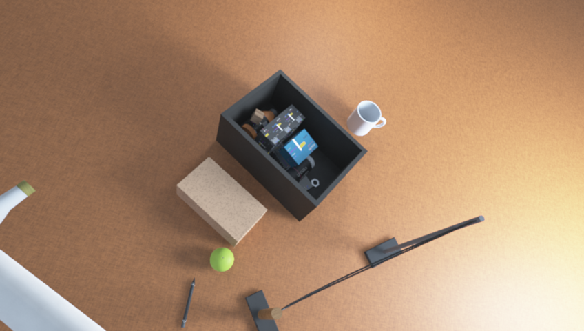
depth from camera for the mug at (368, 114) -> The camera is 1354 mm from the mug at (368, 114).
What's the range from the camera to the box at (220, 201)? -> 1022 mm or so.
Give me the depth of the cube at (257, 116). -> That's 1095 mm.
